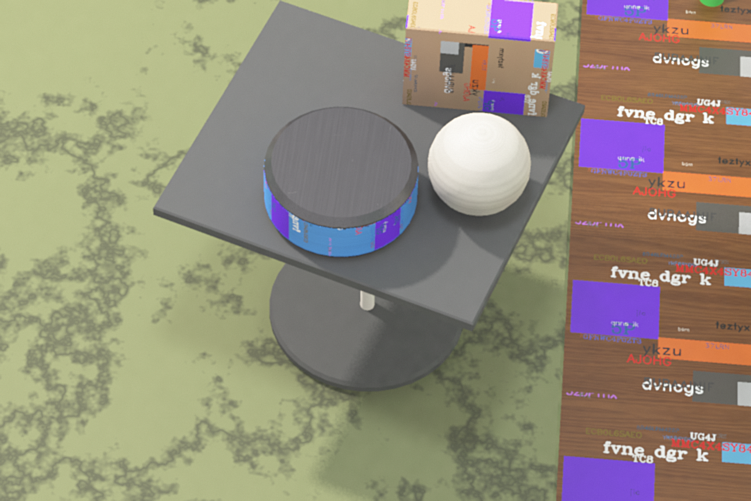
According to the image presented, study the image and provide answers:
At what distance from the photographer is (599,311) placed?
288.4 cm

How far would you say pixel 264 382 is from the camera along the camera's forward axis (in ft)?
5.65

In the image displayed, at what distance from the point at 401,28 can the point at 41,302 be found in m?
0.32

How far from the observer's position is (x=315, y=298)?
1750mm

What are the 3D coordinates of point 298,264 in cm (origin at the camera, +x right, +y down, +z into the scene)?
(-4.2, 0.8, 158.9)

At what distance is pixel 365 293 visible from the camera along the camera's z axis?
1.73 meters

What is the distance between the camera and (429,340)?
173.3 centimetres

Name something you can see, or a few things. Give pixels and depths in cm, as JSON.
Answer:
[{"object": "ball", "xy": [479, 163], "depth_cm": 156.5}]

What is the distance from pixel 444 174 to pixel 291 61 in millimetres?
148

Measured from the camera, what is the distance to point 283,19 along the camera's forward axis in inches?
66.56

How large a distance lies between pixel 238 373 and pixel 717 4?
4.971ft

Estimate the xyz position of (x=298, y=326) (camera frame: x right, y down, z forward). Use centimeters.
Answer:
(-4.6, 4.6, 173.7)

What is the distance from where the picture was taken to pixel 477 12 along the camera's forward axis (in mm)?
1608

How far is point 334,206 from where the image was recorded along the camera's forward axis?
61.61 inches

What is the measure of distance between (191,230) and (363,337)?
5.37 inches

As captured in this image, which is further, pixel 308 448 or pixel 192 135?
pixel 192 135

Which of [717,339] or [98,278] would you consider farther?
[717,339]
